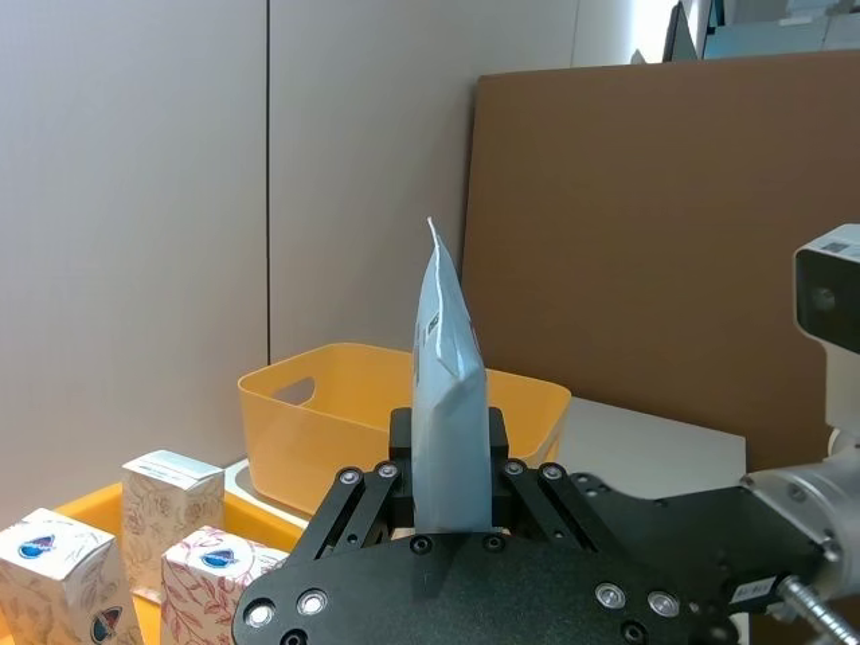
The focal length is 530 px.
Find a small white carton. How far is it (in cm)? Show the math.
Location: (171, 491)
Opposite edges: (122, 526), (221, 526)
Apparent size = 221 - 122 = 99 px
True size ≈ 6.9 cm
Distance from the camera = focal length × true size / apparent size = 530 × 6.9 / 99 = 36.9 cm
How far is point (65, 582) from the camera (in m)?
0.266
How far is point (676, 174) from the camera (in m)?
0.726
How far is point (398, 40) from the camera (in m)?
0.698
